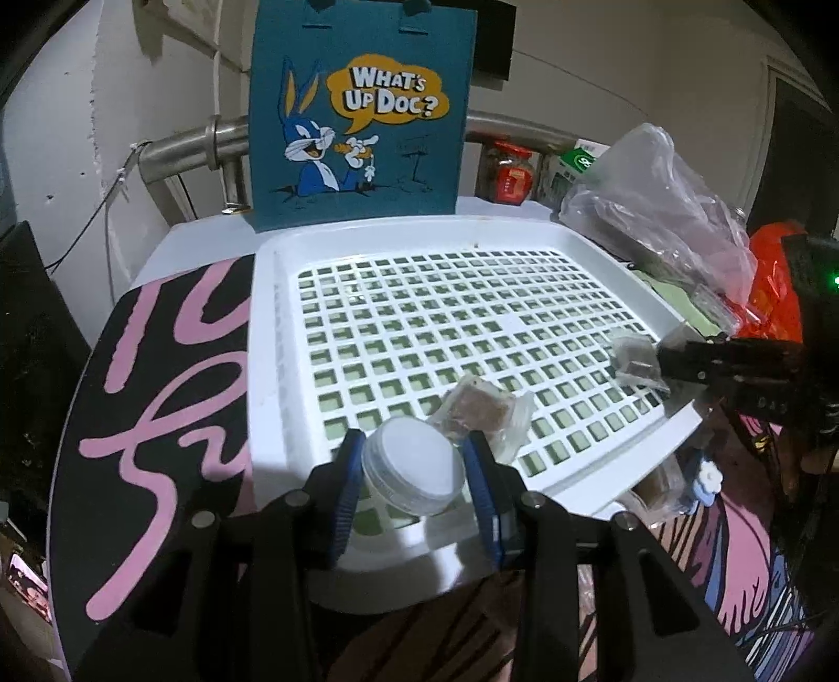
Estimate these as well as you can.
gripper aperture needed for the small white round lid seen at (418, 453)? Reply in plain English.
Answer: 1.5 inches, roughly.
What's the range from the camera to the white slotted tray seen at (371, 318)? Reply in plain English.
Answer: Looks like 7.6 inches.
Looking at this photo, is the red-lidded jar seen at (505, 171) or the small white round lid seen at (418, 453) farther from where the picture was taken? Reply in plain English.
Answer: The red-lidded jar is further away.
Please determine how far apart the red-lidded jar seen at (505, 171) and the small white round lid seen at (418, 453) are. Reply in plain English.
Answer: roughly 17.5 inches
